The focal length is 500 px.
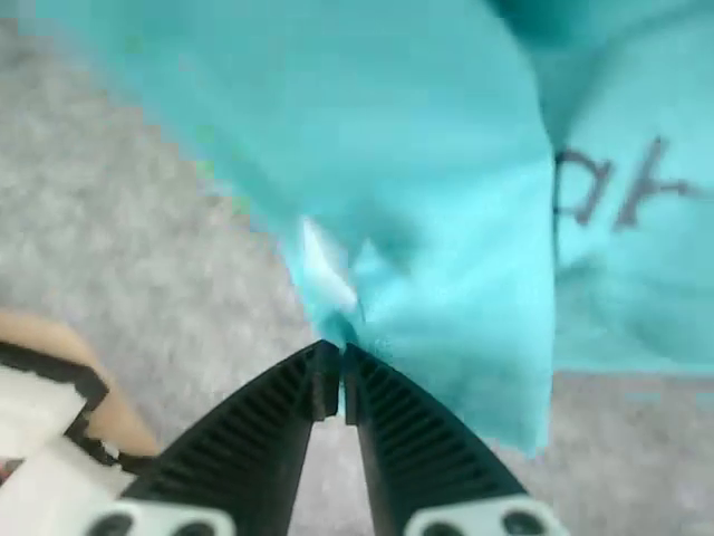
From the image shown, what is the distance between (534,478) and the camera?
0.553 feet

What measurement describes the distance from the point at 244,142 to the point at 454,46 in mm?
51

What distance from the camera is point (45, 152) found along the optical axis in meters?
0.136

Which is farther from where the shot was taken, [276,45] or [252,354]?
[252,354]

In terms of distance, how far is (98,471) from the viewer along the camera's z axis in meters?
0.186

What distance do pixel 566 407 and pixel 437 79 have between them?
0.101m

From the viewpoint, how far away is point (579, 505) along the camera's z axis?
0.172m

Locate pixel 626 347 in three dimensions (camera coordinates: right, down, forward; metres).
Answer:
(0.068, 0.021, 0.132)

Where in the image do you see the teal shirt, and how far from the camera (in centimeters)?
[425, 145], 10.8 centimeters

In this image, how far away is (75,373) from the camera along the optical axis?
0.187m

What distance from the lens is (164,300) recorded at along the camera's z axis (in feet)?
0.520

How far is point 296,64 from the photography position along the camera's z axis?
10.3 centimetres

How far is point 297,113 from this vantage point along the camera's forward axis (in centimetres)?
10.9

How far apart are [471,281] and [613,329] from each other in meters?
0.041

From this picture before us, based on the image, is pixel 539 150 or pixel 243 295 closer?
pixel 539 150

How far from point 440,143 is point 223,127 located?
50mm

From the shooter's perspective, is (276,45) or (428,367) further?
(428,367)

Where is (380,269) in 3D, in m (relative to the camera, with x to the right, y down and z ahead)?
(0.003, 0.000, 0.125)
